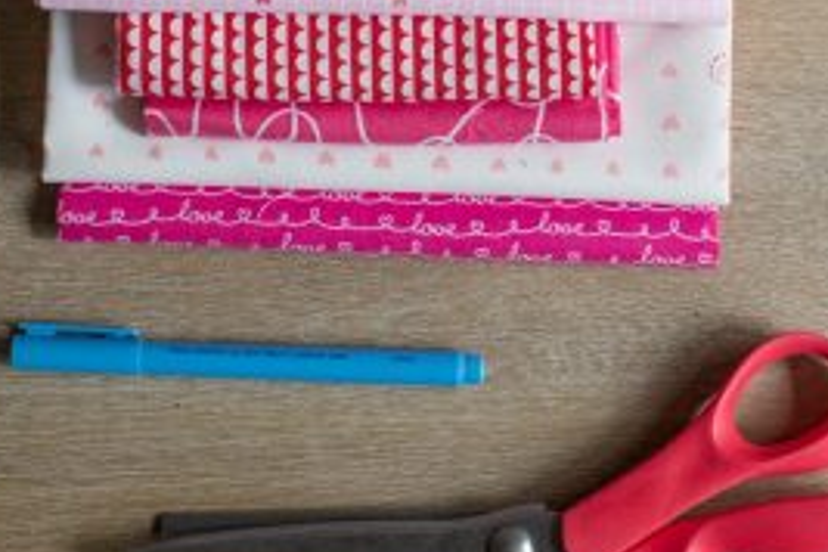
- The pen cap width, in m?
- 0.014 meters
- Roughly how long would you say the pen cap is?
(A) 0.081 meters
(B) 0.037 meters
(C) 0.025 meters
(D) 0.055 meters
- B
- Let me know the length of the blue marker pen.
(A) 0.031 meters
(B) 0.065 meters
(C) 0.133 meters
(D) 0.272 meters
- C
- Looking at this photo, what's the depth of the blue marker pen?
(A) 0.854 meters
(B) 0.459 meters
- A
